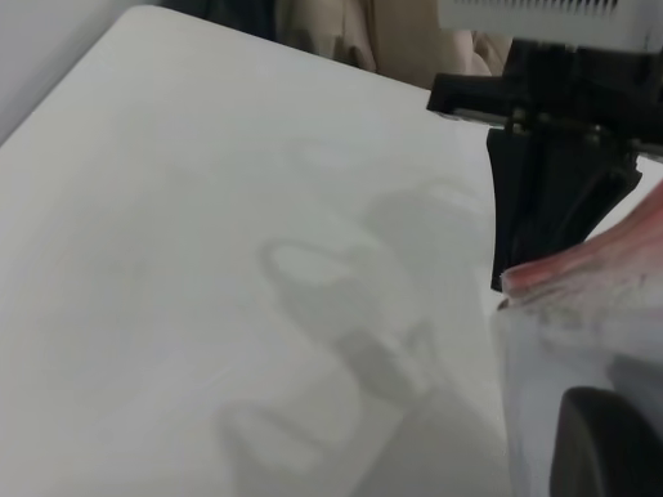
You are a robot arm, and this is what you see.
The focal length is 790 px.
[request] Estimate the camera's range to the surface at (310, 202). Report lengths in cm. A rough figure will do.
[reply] Around 52 cm
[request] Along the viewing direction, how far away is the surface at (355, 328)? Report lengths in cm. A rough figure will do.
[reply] Around 43 cm
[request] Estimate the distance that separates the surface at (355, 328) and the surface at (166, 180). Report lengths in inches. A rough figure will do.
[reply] Around 6 in
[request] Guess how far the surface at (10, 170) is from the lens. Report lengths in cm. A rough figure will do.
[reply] Around 46 cm
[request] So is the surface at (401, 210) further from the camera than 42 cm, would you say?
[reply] Yes
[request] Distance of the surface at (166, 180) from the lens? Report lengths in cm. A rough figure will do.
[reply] Around 50 cm
